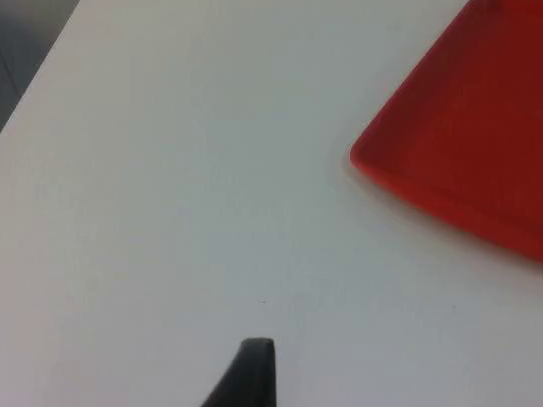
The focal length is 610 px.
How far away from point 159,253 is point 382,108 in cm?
24.6

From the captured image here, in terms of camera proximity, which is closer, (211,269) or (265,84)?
(211,269)

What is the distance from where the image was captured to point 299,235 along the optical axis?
496 mm

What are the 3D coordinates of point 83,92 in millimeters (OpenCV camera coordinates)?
(-184, -109, 613)

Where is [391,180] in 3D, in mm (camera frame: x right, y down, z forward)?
(99, -19, 504)

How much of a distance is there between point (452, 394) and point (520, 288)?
0.107 meters

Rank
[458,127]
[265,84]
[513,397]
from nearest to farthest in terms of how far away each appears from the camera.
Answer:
1. [513,397]
2. [458,127]
3. [265,84]

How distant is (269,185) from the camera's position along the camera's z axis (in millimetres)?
531

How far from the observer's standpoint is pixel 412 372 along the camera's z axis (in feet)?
1.373

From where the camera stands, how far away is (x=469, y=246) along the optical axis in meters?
0.487

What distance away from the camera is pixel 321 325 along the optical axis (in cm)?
44.2

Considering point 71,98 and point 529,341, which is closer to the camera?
point 529,341

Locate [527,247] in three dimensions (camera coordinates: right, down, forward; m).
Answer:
(0.194, 0.033, 0.460)

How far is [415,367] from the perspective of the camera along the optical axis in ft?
1.380

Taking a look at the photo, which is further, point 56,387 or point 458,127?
point 458,127

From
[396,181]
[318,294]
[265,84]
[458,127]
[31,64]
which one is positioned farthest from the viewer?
[31,64]

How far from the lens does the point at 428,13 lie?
0.701 metres

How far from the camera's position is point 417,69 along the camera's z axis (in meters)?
0.607

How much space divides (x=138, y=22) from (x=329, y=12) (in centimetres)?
21.4

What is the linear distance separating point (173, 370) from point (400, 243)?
20.1 cm

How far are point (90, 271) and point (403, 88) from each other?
0.332m

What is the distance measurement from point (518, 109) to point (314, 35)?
0.753ft

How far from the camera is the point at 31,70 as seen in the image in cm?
90.6
